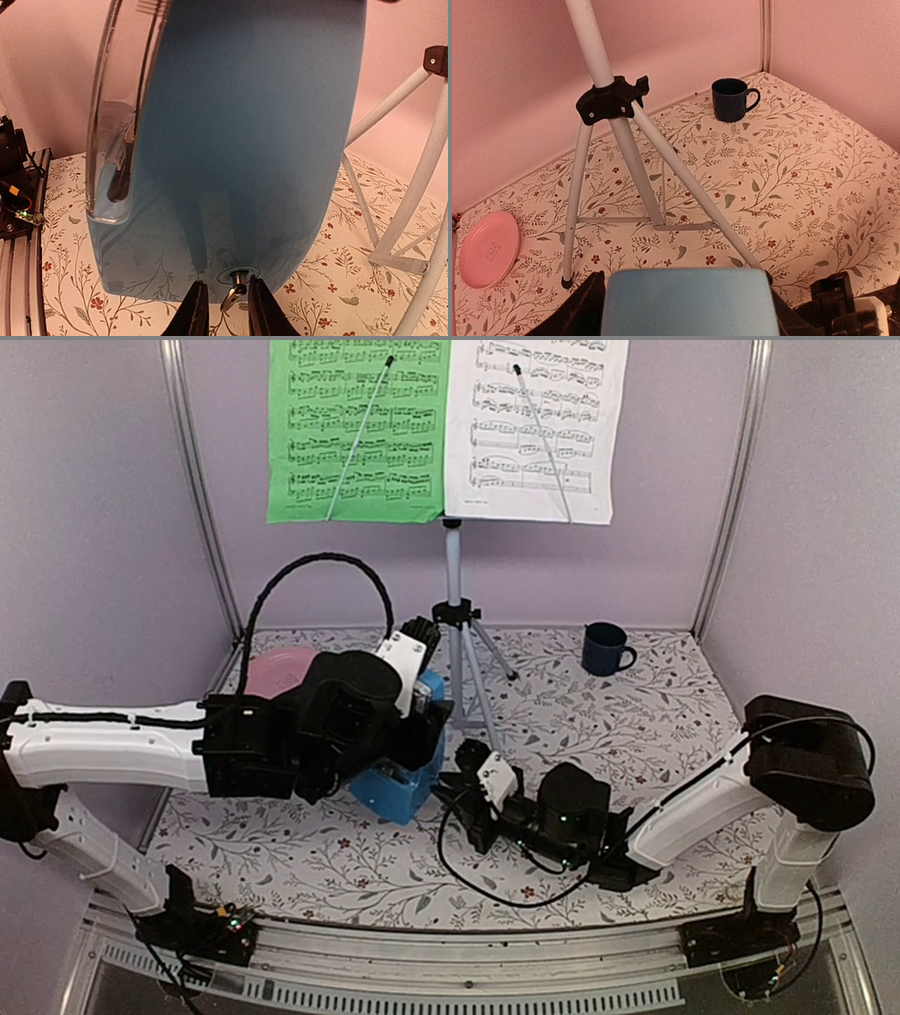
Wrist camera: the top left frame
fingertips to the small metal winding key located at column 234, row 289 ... 0.1in
